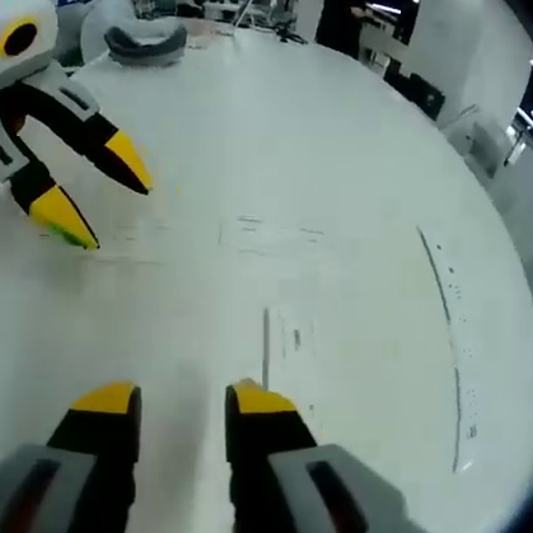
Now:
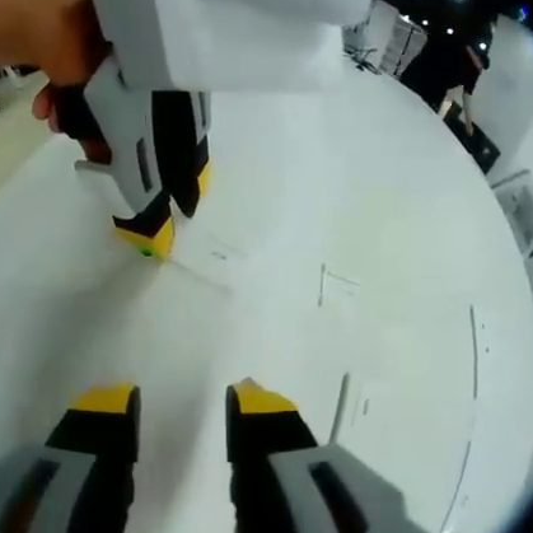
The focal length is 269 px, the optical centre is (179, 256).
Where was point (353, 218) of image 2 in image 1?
[257, 163]
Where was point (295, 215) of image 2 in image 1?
[194, 171]
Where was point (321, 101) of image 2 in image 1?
[232, 74]
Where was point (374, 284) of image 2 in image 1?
[285, 215]
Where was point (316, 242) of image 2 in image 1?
[215, 189]
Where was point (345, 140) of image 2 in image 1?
[253, 102]
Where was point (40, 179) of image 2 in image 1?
out of view
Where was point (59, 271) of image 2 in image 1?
out of view
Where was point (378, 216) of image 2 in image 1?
[287, 158]
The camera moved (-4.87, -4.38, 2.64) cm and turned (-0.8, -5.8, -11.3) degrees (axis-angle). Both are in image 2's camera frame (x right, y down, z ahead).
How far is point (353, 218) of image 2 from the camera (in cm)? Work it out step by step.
Same point in image 1: (257, 163)
Lens distortion: too large to triangulate
Depth ≈ 23.5 cm
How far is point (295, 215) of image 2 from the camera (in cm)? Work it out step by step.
Same point in image 1: (194, 171)
Lens distortion: too large to triangulate
Depth ≈ 22.7 cm
